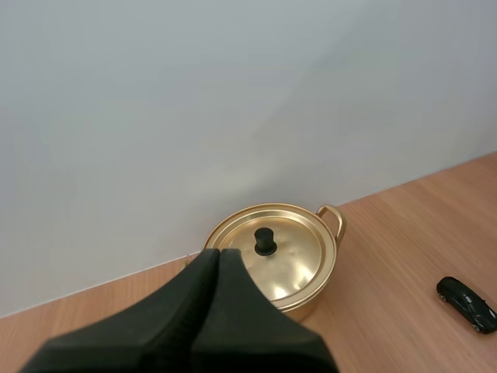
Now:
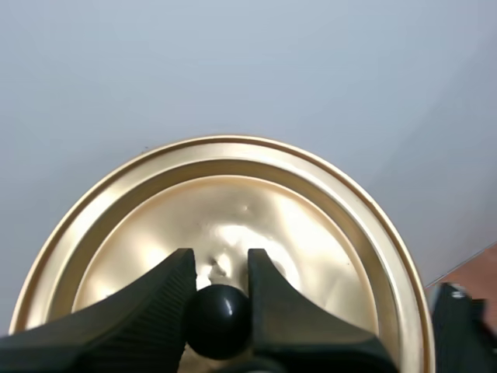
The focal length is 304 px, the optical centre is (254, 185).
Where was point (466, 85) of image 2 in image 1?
out of view
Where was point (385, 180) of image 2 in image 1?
[376, 36]
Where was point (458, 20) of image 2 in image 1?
out of view
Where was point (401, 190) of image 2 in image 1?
[395, 56]
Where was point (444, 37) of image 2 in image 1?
out of view
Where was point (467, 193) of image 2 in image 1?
[475, 88]
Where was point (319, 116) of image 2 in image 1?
out of view
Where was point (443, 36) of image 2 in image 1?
out of view
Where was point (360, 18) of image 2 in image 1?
out of view
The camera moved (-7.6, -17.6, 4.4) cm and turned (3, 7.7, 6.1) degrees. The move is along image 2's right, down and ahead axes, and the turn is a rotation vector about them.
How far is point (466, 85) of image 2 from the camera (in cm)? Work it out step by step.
In image 1: out of view, so can't triangulate
Depth ~ 35.0 cm
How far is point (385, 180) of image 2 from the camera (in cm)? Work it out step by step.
In image 1: (376, 36)
Lens distortion: small
With the camera's turn undone = (376, 36) rotated by (-3, -7.7, -6.1) degrees = (314, 51)
Parallax in y = 51 - 180 = -129 px
Pixels from centre = 51 - 185 = -134 px
Depth = (focal length * move down - pixels from centre * move ahead) / parallax = (304 * (-17.6) - (-134) * 4.4) / (-129) = (-5350.4 - (-589.6)) / (-129) = -4760.8 / (-129) = 36.9 cm
